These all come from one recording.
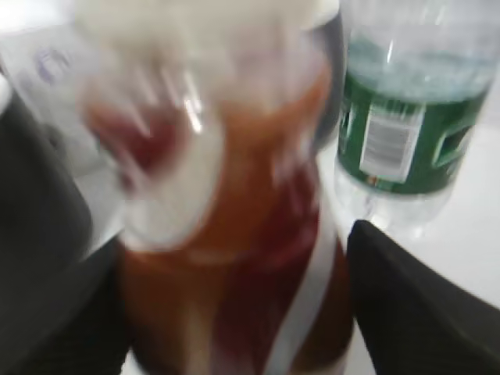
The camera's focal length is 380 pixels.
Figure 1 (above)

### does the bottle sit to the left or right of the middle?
Right

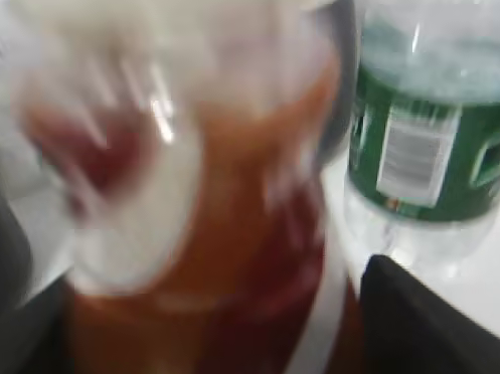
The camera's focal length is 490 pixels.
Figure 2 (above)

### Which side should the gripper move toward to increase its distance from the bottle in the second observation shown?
Left

